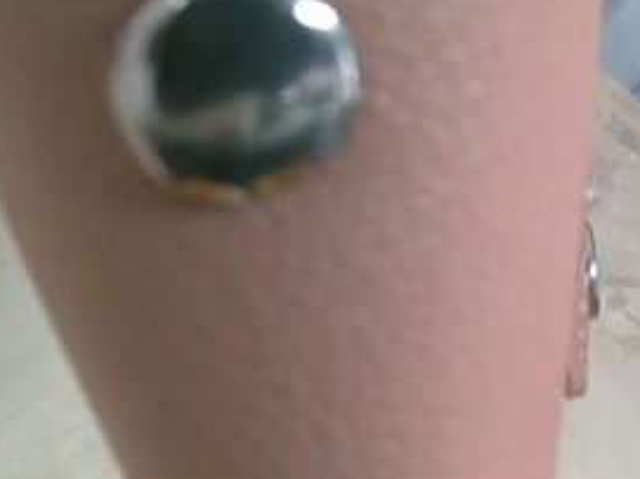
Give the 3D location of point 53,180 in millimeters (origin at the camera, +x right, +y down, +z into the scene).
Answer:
(-13, -3, 46)

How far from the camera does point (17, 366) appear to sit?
0.31 m

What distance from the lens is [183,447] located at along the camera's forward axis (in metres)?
0.05

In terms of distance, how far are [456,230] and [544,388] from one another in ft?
0.04

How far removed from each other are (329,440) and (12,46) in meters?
0.02

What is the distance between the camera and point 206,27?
0.04 m

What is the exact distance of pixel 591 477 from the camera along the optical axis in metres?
0.38

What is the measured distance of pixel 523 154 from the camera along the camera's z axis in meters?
0.05

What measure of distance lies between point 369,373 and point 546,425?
0.044ft

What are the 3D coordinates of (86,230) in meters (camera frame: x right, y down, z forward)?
(-0.011, 0.000, 0.046)

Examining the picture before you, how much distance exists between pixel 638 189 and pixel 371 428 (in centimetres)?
53.4

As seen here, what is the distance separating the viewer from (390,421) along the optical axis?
47 millimetres

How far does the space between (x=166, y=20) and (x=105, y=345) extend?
0.02m

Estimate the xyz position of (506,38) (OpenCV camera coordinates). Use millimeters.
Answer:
(9, -10, 45)

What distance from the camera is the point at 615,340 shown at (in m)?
0.45

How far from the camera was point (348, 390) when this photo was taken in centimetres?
4.7

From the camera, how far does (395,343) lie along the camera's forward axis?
0.152 ft
